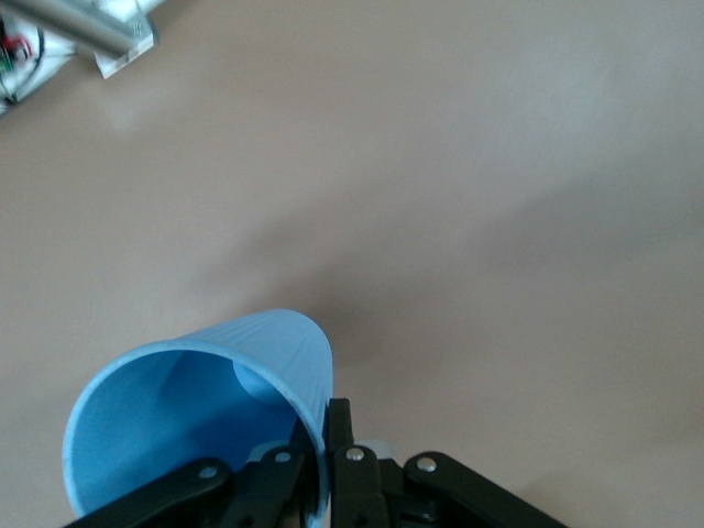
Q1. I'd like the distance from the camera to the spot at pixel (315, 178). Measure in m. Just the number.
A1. 0.467

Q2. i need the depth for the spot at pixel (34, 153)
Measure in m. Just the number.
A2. 0.528

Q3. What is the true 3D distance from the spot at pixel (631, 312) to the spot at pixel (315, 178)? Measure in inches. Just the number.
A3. 13.9

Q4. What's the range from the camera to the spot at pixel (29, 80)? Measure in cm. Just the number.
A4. 48.5

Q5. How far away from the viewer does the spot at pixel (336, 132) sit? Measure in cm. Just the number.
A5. 45.1

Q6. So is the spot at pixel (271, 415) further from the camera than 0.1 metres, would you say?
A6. Yes.

